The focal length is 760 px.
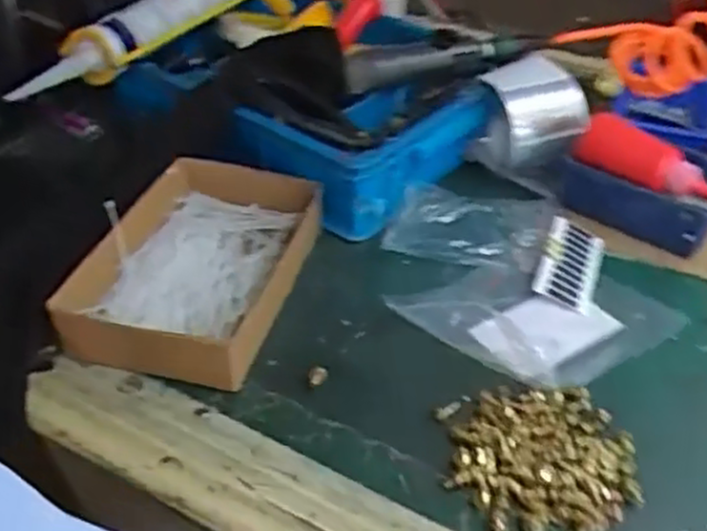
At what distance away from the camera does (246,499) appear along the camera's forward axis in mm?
470

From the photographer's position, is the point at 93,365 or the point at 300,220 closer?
the point at 93,365

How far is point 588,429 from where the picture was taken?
50.6 centimetres

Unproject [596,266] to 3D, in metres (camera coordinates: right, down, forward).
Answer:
(0.208, 0.001, 0.649)

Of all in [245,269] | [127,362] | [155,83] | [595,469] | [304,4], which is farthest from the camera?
[304,4]

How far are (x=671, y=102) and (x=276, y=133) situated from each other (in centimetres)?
42.3

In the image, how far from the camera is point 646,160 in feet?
2.096

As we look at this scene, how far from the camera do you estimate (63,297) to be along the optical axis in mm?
537

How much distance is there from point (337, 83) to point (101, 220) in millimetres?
243

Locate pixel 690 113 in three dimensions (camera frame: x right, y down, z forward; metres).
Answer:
(0.358, -0.162, 0.808)

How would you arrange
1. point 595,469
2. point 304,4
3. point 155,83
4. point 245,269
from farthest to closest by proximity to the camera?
point 304,4, point 155,83, point 245,269, point 595,469

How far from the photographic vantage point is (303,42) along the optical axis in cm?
71.3

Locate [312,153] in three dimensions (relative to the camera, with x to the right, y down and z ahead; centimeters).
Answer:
(-3.5, -9.6, 65.4)

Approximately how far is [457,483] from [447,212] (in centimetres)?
30.0

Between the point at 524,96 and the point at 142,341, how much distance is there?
42.3 cm

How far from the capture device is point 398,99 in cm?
78.3

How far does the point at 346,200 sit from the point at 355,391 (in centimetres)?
20.1

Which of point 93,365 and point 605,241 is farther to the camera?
point 605,241

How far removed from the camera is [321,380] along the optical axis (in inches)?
21.16

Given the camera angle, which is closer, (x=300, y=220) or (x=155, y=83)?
(x=300, y=220)

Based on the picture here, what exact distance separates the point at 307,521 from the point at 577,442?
0.590 ft

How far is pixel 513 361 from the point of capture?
0.546m

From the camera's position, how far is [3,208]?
69.1cm
